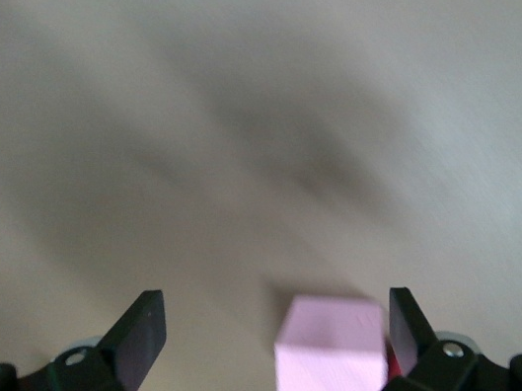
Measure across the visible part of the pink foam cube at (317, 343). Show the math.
True span ≈ 6.0 cm
Edge pixels: (275, 343), (384, 343)
Span in pixels = 384 − 275 = 109 px
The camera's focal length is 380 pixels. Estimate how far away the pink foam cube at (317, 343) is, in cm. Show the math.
Distance = focal length × true span / span in pixels = 380 × 6.0 / 109 = 20.9 cm
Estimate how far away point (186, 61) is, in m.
0.27
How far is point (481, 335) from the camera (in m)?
0.25
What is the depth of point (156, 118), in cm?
27.7
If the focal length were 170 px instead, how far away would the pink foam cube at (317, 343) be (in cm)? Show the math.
Distance = focal length × true span / span in pixels = 170 × 6.0 / 109 = 9.4 cm
